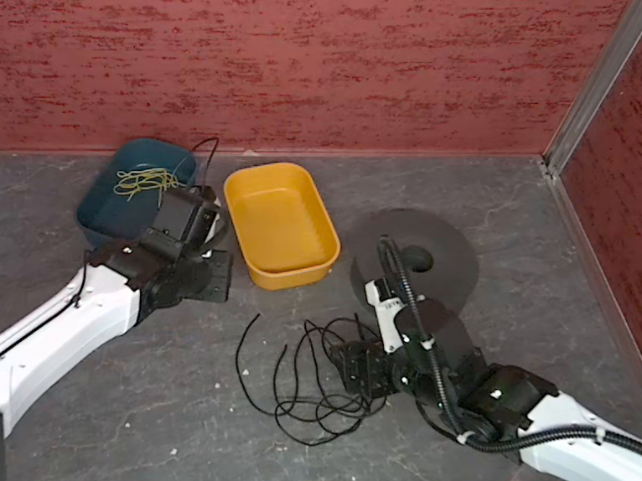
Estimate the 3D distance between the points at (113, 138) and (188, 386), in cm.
54.8
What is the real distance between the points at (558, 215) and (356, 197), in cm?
39.3
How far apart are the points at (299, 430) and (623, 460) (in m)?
0.468
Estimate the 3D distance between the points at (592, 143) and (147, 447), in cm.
98.7
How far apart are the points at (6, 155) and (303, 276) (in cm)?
67.9
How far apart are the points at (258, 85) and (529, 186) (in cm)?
57.0
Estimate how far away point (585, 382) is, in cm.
93.9
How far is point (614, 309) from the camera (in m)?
1.080
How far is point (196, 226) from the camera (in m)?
0.679
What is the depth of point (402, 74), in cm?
111.1
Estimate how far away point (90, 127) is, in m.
1.232
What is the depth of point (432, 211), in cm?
115.3
